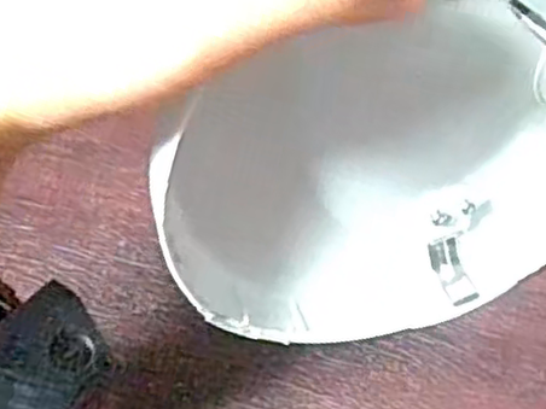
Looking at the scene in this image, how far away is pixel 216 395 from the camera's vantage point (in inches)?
14.16

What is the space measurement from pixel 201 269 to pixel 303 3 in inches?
4.97

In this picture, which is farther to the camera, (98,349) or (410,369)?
(410,369)

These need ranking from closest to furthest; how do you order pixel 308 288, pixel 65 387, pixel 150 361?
pixel 65 387, pixel 308 288, pixel 150 361

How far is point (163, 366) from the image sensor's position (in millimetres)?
371

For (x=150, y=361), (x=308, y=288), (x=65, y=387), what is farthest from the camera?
(x=150, y=361)

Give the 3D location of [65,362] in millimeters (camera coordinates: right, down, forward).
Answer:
(-54, 42, 239)

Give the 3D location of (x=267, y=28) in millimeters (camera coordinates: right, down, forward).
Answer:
(-1, -36, 168)

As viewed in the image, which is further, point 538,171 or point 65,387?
point 538,171

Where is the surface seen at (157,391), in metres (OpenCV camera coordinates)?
(-0.046, 0.077, 0.366)

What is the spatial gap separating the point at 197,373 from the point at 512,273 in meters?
0.141

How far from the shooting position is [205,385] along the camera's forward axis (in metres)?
0.362

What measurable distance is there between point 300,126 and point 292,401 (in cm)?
12.7

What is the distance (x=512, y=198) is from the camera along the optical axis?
34.5cm

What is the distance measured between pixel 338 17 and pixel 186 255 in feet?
0.375

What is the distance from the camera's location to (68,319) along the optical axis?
0.796 ft

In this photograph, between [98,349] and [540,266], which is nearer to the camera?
[98,349]

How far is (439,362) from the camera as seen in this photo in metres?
0.344

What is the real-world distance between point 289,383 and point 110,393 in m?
0.074

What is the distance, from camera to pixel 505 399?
33.2 centimetres

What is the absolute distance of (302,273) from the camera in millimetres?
323

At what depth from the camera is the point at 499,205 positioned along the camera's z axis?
0.347 metres
